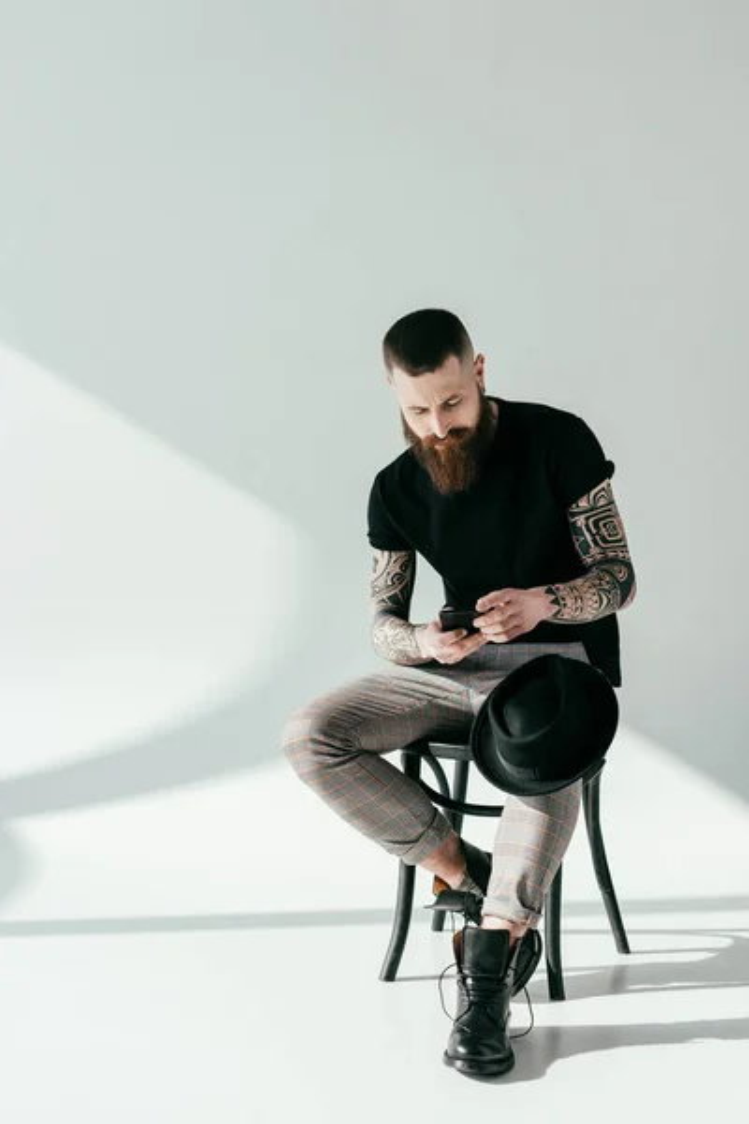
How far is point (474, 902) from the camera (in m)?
2.629
